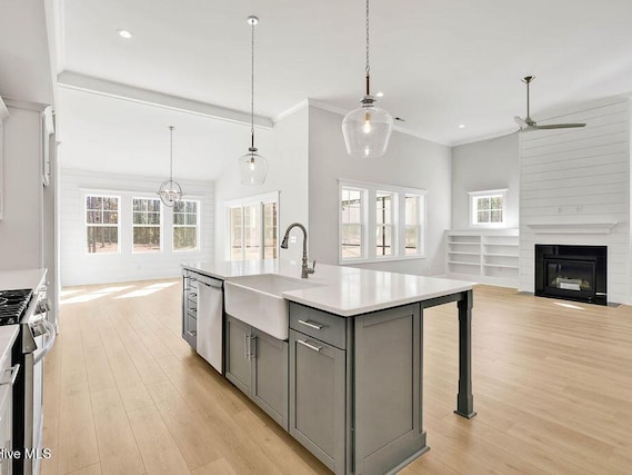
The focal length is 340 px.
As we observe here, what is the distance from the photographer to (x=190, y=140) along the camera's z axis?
7.09 m

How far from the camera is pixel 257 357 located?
7.61 feet

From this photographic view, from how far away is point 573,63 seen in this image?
4707 mm

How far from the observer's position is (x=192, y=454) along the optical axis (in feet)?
6.36

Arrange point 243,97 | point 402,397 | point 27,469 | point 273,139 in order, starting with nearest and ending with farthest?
point 27,469 → point 402,397 → point 243,97 → point 273,139

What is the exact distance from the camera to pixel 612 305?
19.0ft

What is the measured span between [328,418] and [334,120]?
5.36 m

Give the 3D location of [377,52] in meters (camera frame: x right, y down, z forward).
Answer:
(0.76, -2.32, 4.29)

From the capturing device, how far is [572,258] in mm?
6310

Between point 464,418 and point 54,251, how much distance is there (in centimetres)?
450

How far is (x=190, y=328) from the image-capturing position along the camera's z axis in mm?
3451

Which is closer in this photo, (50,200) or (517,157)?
(50,200)

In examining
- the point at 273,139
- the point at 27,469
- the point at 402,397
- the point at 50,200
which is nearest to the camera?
the point at 27,469

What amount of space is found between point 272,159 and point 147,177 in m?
4.04

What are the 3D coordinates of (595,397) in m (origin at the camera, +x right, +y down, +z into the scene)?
(2.11, 1.21, 2.64)

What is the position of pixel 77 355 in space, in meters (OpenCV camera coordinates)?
(-2.47, 1.22, 3.40)

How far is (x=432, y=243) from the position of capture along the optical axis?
26.7 ft

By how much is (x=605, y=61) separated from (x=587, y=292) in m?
3.72

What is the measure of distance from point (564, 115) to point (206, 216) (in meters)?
8.47

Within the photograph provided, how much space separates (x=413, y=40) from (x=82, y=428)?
4.84 meters

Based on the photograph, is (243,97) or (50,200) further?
(243,97)

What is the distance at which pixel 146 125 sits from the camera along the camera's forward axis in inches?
246

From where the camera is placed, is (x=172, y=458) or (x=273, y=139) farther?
(x=273, y=139)
